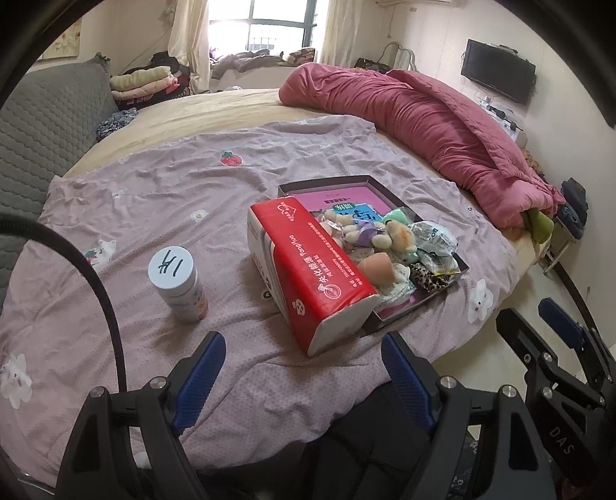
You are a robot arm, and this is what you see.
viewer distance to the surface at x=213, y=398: 210 mm
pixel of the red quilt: x=431, y=126
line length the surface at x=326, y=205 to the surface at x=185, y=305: 315 mm
